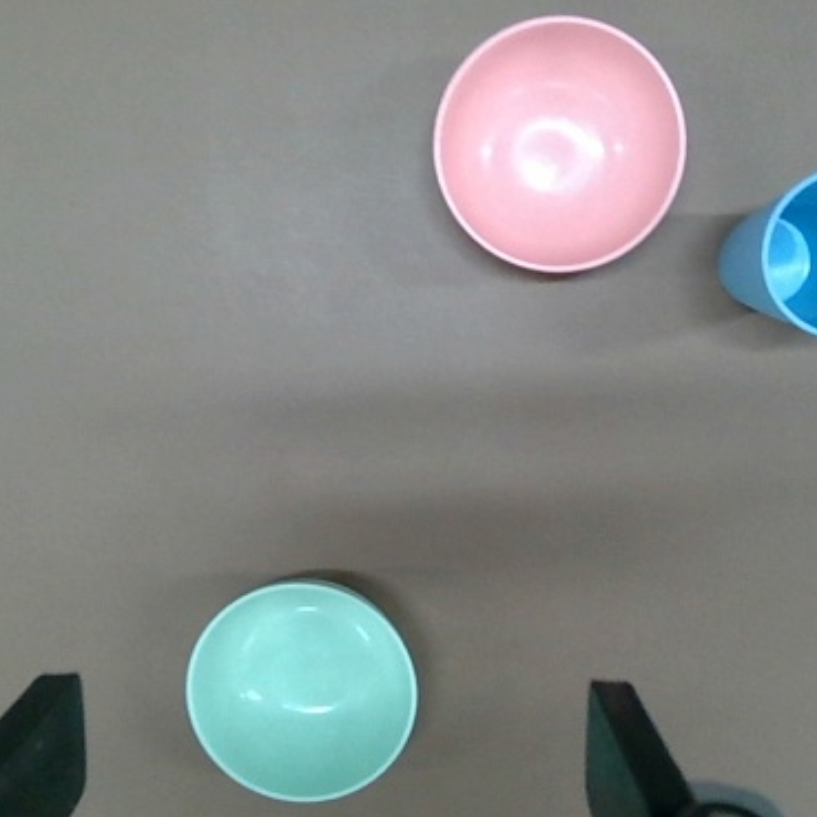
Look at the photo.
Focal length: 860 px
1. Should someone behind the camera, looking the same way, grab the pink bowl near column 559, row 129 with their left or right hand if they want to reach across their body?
left
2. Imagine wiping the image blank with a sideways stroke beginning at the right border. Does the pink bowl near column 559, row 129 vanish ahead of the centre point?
yes
